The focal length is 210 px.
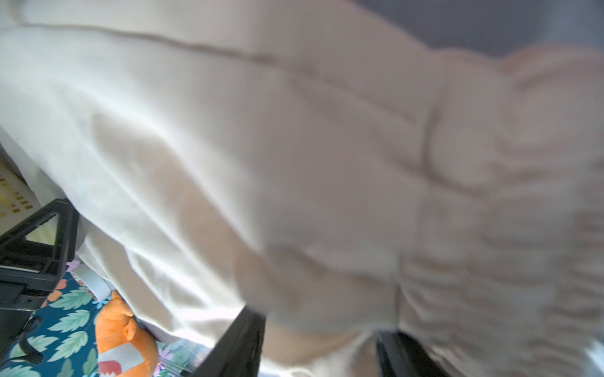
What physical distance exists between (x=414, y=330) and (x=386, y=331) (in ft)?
0.052

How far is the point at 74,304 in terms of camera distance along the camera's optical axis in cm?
59.4

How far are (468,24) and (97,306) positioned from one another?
970 mm

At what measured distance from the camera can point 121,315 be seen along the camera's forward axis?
0.476 m

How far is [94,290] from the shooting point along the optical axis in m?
0.469

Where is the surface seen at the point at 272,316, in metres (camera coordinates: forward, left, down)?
(0.096, 0.020, 0.057)

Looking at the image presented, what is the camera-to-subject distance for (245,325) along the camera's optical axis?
2.82 inches

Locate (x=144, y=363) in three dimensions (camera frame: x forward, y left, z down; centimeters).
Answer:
(47.7, 38.9, 38.3)

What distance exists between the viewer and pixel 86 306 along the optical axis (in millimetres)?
607

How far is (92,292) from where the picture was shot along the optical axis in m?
0.468

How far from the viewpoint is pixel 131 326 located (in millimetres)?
477

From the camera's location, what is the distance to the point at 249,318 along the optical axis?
7.5 centimetres

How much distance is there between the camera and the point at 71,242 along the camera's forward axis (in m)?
0.229

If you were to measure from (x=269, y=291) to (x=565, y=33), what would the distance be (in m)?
0.128

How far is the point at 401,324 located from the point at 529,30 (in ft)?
0.300

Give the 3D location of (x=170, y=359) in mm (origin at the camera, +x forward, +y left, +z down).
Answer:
(554, 384, 437)
